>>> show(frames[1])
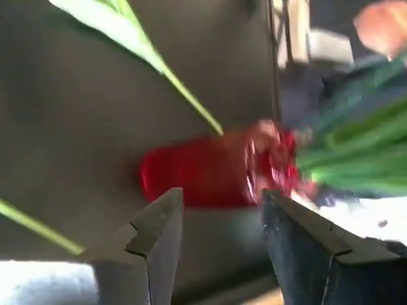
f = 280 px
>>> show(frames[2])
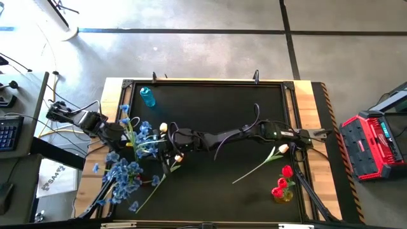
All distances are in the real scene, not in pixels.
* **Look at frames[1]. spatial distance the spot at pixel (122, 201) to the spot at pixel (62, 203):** 0.044m
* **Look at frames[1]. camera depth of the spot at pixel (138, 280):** 0.049m
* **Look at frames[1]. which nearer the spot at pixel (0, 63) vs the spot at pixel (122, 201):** The spot at pixel (0, 63)
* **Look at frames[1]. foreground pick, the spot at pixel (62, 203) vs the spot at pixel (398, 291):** The spot at pixel (398, 291)
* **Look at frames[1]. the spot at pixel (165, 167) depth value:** 0.200m
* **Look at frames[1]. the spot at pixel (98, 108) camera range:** 0.211m
